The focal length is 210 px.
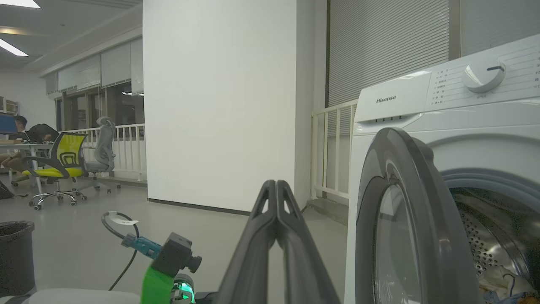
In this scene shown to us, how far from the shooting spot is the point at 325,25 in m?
1.770
